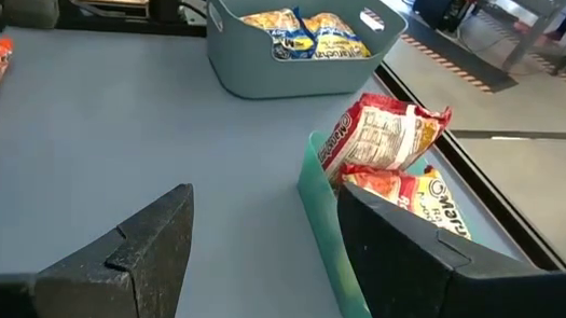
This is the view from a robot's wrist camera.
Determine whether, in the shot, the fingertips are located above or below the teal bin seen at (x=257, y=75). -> below
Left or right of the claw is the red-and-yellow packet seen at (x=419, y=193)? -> right
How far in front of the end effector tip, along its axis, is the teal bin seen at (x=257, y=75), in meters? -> 0.378 meters
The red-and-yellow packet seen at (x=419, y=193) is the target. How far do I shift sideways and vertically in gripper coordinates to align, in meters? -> right: 0.150 meters, down: 0.098 meters
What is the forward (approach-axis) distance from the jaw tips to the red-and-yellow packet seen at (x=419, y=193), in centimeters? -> 19.0 centimeters
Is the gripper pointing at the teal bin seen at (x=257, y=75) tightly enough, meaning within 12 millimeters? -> no
